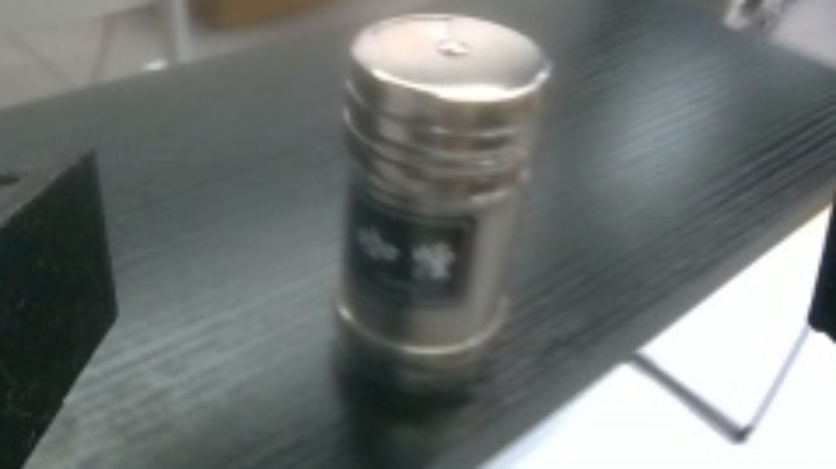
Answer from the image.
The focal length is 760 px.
**How wide does the hand have to open to take the shiny metal canister at x=438, y=201?
A) 0.7 inches
B) 1.4 inches
C) 2.7 inches**
B

**Please estimate the real-world length of the shiny metal canister at x=438, y=201, taking its longest visible dimension.
A) 6.0 inches
B) 3.4 inches
C) 10.7 inches
D) 19.2 inches**
B

**distance from camera to the shiny metal canister at x=438, y=201?
A) 4.1 inches
B) 5.9 inches**
B

**How far from the camera would you say the black raised shelf at x=624, y=103 is?
A) 12.3 inches
B) 7.8 inches**
A

